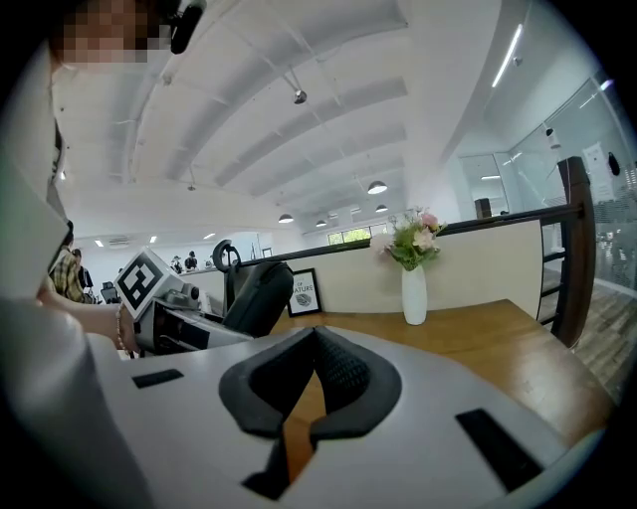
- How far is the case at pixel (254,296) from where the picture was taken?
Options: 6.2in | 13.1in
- 6.2in
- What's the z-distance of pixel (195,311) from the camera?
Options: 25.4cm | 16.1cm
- 16.1cm
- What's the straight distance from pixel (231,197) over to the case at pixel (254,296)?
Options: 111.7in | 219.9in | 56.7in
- 219.9in
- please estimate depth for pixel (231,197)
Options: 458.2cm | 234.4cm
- 458.2cm
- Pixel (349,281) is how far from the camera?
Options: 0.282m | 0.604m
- 0.604m
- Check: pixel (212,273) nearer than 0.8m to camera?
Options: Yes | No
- No
